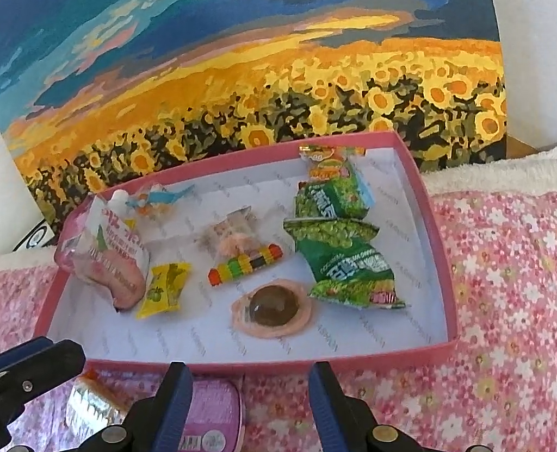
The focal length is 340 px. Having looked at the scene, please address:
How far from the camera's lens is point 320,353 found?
6.78 inches

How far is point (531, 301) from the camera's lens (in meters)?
0.155

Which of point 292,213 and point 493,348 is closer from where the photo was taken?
point 493,348

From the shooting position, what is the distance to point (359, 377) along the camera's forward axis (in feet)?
0.522

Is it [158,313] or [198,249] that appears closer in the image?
[158,313]

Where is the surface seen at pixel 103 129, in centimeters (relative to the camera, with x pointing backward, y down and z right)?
(-27.3, -9.7, -15.8)

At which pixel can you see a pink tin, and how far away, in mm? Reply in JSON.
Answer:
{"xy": [211, 422], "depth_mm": 142}

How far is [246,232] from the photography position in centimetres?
22.5

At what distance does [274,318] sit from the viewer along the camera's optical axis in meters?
0.187

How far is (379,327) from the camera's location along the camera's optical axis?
17.3 cm

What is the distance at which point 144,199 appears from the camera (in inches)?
10.69

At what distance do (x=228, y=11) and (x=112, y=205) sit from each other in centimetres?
18.2

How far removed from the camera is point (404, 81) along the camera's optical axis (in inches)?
9.14

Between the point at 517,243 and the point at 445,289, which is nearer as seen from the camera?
the point at 445,289

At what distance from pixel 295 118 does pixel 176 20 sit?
126 millimetres

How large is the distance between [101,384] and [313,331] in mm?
142

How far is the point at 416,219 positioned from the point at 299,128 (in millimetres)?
116

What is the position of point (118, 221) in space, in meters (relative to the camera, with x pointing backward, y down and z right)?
(-0.226, -0.007, -0.116)
